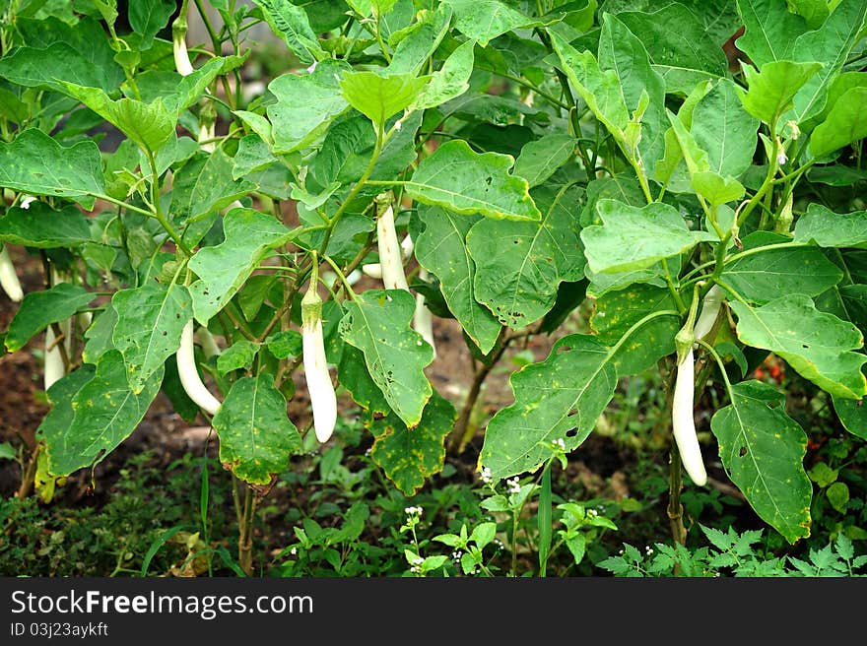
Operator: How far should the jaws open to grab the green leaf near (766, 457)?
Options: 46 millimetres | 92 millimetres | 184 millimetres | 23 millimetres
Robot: 92 millimetres
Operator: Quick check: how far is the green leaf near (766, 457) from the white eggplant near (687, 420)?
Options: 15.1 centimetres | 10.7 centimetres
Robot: 10.7 centimetres
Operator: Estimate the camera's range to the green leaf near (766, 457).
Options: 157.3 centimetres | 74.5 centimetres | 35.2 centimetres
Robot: 157.3 centimetres
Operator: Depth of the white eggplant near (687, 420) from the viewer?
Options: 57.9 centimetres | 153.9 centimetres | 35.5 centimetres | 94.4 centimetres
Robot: 153.9 centimetres
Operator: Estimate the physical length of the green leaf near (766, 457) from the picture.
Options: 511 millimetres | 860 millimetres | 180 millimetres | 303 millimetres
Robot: 180 millimetres
